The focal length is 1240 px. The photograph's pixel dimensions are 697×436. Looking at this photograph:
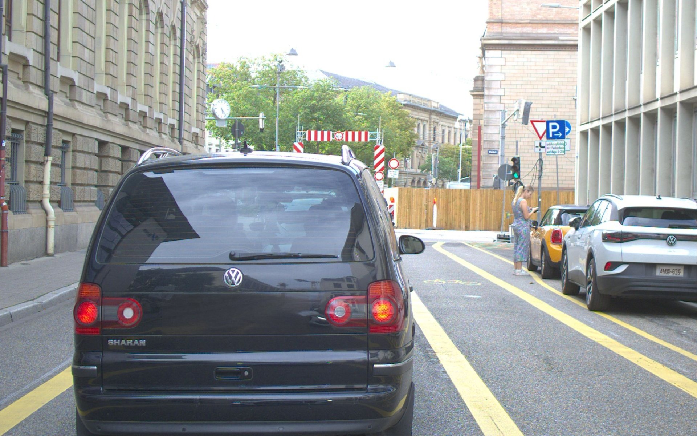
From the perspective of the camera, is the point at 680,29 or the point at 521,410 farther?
the point at 680,29

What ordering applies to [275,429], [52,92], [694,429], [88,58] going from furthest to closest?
[88,58] → [52,92] → [694,429] → [275,429]

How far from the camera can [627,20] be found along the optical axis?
38.8m

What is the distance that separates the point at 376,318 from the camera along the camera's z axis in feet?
19.1

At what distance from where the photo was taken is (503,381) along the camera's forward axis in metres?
10.2

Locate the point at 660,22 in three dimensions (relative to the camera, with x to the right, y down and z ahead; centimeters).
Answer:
(880, -531, 3485)

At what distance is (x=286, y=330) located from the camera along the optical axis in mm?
5905

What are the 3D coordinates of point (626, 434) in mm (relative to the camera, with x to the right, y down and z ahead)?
(1851, 1450, 8209)

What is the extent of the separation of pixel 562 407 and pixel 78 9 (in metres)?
22.3

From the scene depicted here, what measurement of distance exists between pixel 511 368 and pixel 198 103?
123 feet

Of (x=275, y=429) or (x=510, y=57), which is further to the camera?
(x=510, y=57)

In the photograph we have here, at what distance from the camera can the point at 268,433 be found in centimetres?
579

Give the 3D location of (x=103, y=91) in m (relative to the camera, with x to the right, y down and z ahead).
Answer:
(-6.04, -3.01, 30.95)

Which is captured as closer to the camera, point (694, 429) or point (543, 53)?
point (694, 429)

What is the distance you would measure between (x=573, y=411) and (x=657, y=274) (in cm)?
760

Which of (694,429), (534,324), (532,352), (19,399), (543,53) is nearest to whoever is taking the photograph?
(694,429)

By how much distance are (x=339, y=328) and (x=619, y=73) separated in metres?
36.4

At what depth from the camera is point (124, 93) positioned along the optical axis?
111 ft

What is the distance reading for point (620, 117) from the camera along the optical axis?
39427 mm

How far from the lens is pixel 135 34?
119 ft

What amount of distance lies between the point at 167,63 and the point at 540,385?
34245 mm

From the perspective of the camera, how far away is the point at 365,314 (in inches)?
232

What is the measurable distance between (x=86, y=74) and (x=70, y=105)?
2.33 meters
